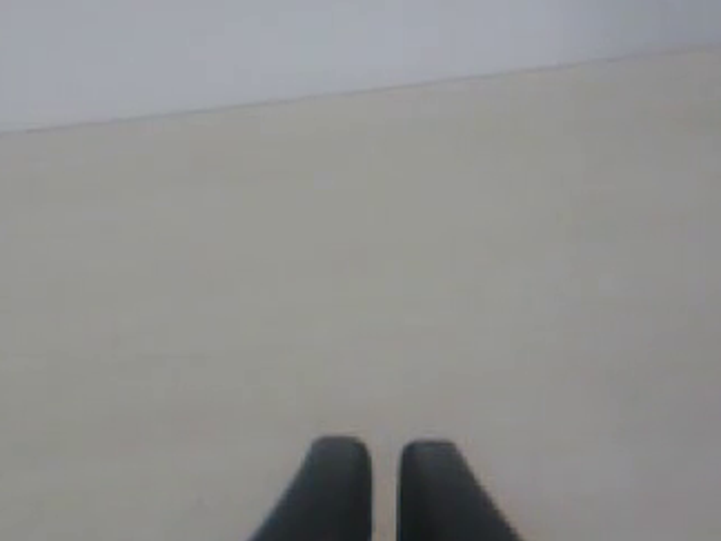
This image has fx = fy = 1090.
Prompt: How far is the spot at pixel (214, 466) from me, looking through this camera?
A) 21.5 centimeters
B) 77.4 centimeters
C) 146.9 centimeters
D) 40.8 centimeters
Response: D

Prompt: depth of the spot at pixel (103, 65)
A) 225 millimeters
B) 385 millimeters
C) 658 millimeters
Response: C

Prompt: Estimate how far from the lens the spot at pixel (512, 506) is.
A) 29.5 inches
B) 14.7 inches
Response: B

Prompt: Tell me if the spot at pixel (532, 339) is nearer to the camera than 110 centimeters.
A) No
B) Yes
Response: B

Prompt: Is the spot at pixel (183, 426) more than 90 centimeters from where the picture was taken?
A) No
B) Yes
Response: A

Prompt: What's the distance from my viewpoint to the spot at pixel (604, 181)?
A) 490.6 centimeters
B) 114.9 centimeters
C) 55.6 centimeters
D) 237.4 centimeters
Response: C

